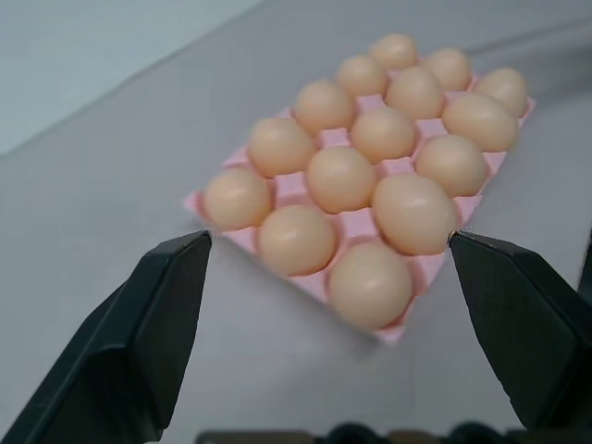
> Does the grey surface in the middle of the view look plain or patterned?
Plain
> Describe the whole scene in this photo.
A pink tray filled with rows of pale peach-coloured eggs sits on a plain grey surface. Two dark gripper fingers reach in from the lower left and lower right. The view is slightly blurry, with a lighter area in the upper left corner.
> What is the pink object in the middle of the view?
It is an egg tray holding rows of eggs.
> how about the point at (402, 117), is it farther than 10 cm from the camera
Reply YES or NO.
YES
